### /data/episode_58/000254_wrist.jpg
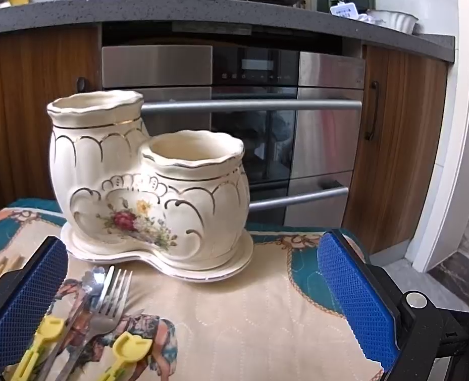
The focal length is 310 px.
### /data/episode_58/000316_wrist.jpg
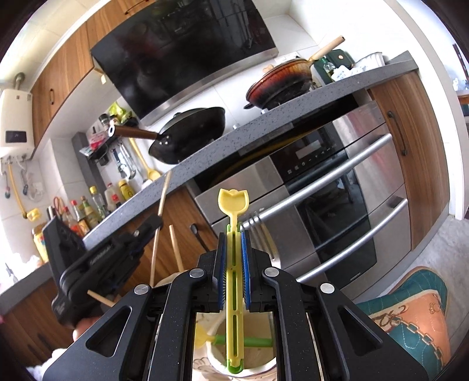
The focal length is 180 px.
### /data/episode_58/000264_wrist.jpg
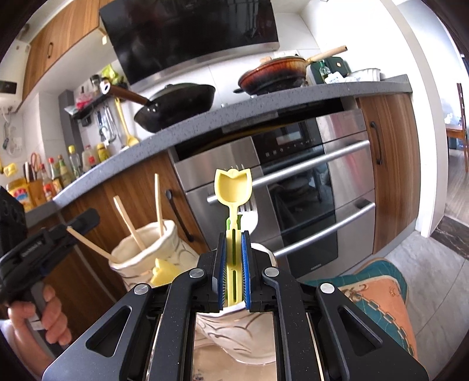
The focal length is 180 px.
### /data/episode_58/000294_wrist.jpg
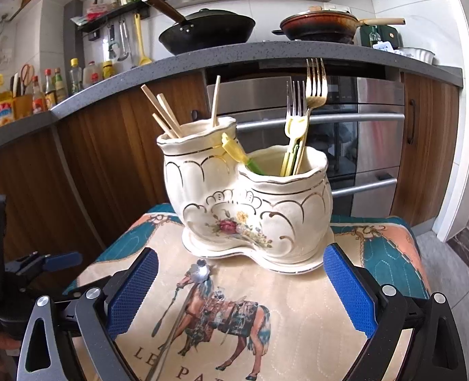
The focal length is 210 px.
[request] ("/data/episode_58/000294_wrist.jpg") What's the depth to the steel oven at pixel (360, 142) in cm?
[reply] 50.4 centimeters
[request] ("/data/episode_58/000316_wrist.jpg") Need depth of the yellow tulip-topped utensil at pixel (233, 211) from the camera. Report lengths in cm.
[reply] 13.6 centimeters
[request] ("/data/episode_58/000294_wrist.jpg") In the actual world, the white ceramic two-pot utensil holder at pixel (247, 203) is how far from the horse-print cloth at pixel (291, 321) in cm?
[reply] 11.5 centimeters
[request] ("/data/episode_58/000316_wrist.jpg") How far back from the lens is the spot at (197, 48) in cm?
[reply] 69.6 centimeters
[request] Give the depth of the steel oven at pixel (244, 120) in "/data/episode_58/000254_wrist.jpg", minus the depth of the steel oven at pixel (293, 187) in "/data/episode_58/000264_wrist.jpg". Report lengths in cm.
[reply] 13.4 centimeters
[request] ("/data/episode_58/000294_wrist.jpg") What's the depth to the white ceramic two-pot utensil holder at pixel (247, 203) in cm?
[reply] 17.5 centimeters
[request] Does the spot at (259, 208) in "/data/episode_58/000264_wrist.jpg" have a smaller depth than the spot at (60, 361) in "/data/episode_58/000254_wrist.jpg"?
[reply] nope
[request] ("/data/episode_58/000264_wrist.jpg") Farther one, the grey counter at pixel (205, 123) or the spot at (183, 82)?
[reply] the spot at (183, 82)
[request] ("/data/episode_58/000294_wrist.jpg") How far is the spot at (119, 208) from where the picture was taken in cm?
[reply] 55.7 centimeters
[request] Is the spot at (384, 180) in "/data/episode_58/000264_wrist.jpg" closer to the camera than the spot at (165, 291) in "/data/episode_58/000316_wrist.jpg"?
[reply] nope
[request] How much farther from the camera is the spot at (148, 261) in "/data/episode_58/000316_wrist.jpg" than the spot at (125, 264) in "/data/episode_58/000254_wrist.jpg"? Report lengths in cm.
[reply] 17.3 centimeters
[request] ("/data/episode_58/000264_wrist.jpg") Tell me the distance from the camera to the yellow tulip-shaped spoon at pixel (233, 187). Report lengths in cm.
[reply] 13.8 centimeters
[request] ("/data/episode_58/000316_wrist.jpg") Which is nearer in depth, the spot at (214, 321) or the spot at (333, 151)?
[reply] the spot at (214, 321)
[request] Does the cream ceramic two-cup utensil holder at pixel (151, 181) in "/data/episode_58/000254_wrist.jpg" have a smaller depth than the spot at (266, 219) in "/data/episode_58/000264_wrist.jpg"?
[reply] yep
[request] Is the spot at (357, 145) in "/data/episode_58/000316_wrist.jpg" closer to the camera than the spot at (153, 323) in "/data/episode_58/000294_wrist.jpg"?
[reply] nope
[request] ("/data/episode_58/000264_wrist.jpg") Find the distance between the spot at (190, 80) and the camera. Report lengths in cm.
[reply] 84.3 centimeters
